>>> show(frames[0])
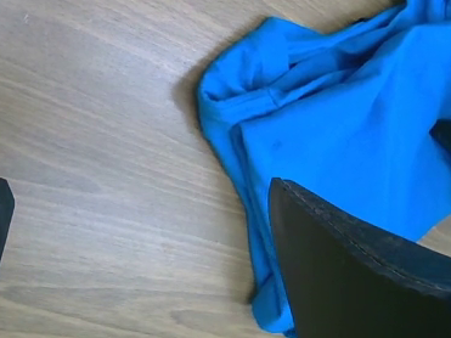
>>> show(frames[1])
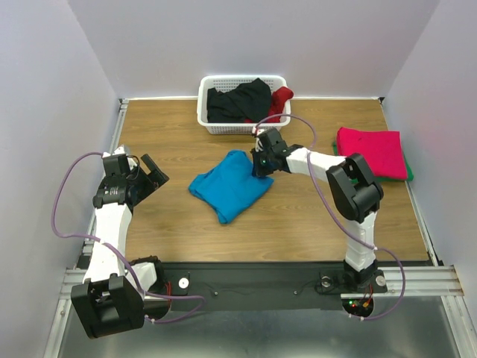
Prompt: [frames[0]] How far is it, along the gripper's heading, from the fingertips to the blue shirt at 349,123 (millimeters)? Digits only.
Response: 127

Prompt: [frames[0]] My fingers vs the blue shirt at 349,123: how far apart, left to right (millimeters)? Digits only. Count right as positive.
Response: 136

